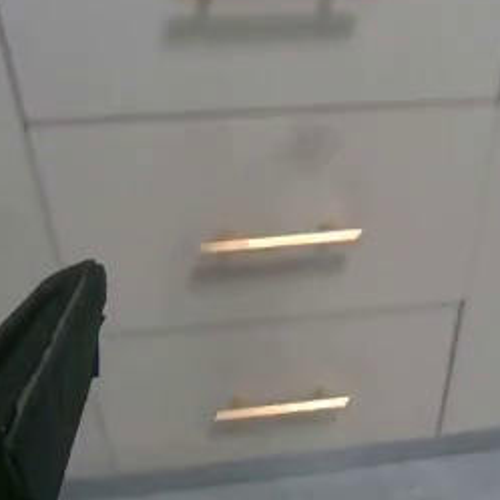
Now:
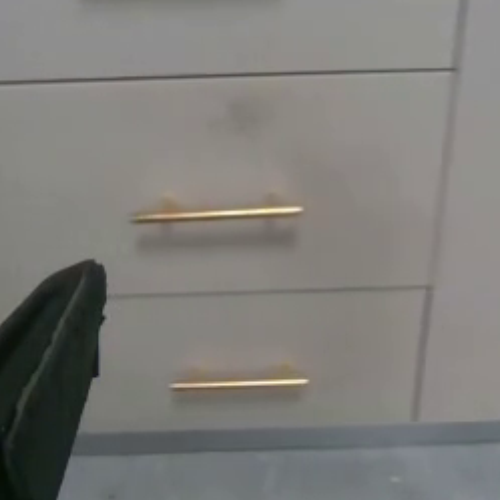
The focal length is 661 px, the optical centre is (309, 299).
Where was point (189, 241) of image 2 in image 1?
[243, 270]
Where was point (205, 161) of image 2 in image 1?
[267, 191]
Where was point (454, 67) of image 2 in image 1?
out of view
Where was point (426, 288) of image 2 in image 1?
[459, 304]
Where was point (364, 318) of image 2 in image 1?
[399, 336]
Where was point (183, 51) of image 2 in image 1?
[257, 87]
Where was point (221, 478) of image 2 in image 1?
out of view
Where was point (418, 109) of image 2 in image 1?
[464, 136]
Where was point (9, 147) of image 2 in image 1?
[75, 184]
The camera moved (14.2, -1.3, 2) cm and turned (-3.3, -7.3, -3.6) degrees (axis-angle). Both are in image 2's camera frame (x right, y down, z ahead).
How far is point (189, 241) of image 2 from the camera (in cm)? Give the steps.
Same point in image 1: (243, 270)
Lens distortion: small
Corrected for the turn = (243, 270) rotated by (3.3, 7.3, 3.6) degrees = (330, 230)
Disparity in x = 330 − 189 = 141 px
Pixels from centre = 330 − 309 = 21 px
Depth = (focal length × move right − pixels from centre × move ahead) / disparity = (661 × 14.2 − 21 × 2) / 141 = (9386.2 − 42) / 141 = 9344.2 / 141 = 66.3 cm
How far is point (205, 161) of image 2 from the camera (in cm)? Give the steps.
Same point in image 1: (267, 191)
Lens distortion: small
Corrected for the turn = (267, 191) rotated by (3.3, 7.3, 3.6) degrees = (359, 152)
Disparity in x = 359 − 205 = 154 px
Pixels from centre = 359 − 309 = 50 px
Depth = (focal length × move right − pixels from centre × move ahead) / disparity = (661 × 14.2 − 50 × 2) / 154 = (9386.2 − 100) / 154 = 9286.2 / 154 = 60.3 cm
